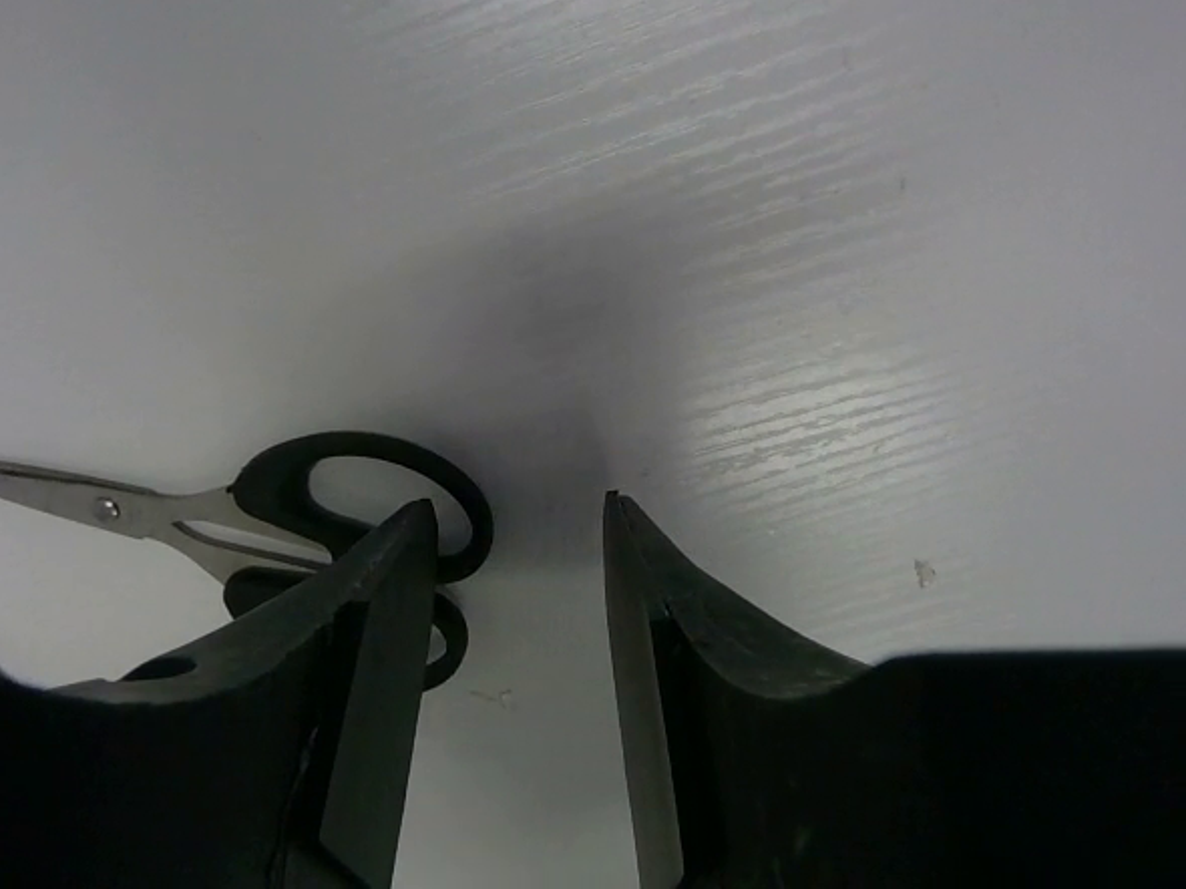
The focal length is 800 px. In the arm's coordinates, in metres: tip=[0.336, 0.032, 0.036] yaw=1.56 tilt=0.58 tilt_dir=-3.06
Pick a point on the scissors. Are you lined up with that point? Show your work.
Scissors: at (268, 501)
Where the gripper would land: (524, 488)
Error right in the picture ~ -0.052 m
Error up in the picture ~ -0.003 m
Picture right, in the arm's axes = (cos(yaw), sin(yaw)) = (cos(1.56), sin(1.56)) = (0.011, 1.000)
Picture up, in the arm's axes = (-sin(yaw), cos(yaw)) = (-1.000, 0.011)
Move = error right * picture right + error up * picture up = -0.052 * (0.011, 1.000) + (-0.003) * (-1.000, 0.011) = (0.002, -0.052) m
Goal = tip + move = (0.336, 0.032) + (0.002, -0.052) = (0.338, -0.020) m
Length of the move = sqrt(0.002**2 + (-0.052)**2) = 0.052 m
Lined up (within 0.02 m)? 0.052 >= 0.02, so no
